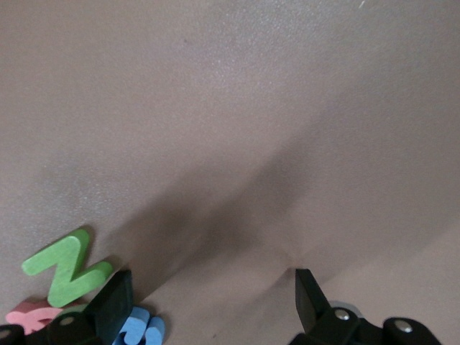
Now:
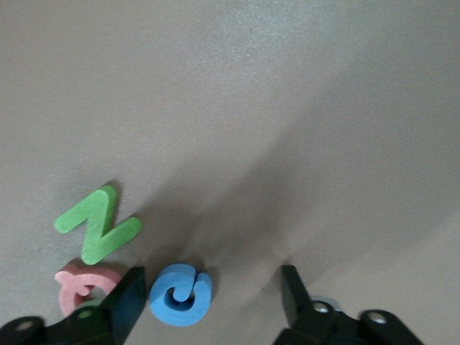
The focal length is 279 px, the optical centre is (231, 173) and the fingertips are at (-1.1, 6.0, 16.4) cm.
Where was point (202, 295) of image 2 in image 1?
[153, 340]
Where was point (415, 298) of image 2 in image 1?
out of view
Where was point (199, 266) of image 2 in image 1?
[153, 311]
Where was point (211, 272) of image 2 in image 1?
[165, 317]
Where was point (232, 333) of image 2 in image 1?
out of view
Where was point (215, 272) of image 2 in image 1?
[169, 317]
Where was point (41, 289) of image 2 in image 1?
out of view
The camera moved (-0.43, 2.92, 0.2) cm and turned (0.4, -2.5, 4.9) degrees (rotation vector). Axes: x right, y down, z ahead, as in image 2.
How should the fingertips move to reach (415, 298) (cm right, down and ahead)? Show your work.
In image 1: out of view, so can't triangulate
Depth by eye ~ 15.2 cm
Right of the camera ~ 10.2 cm
Down from the camera ~ 6.9 cm
Offset = (right, down, depth) - fingertips = (10.2, 6.9, 15.2) - (-1.1, 6.0, 16.4) = (11.3, 0.9, -1.2) cm
Between the fingers? no
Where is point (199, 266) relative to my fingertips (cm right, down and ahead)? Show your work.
In image 1: (153, 311)
Lens distortion: small
Without the rotation = (153, 311) rotated by (-0.4, 2.5, -4.9) degrees = (178, 318)
Disparity in y = 318 - 266 = 52 px
Pixels from centre = 318 - 173 = 145 px
Depth = (focal length * move down - pixels from centre * move ahead) / disparity = (279 * 2.92 - 145 * 0.2) / 52 = (814.68 - 29) / 52 = 785.68 / 52 = 15.1 cm
Right of the camera = (x - centre x) * depth / focal length = (199 - 231) * 15.1 / 279 = -1.7 cm
Down from the camera = (y - centre y) * depth / focal length = (266 - 173) * 15.1 / 279 = 5.0 cm
Offset = (right, down, depth) - fingertips = (-1.7, 5.0, 15.1) - (-1.1, 6.0, 16.4) = (-0.6, -1.0, -1.3) cm
Between the fingers? maybe
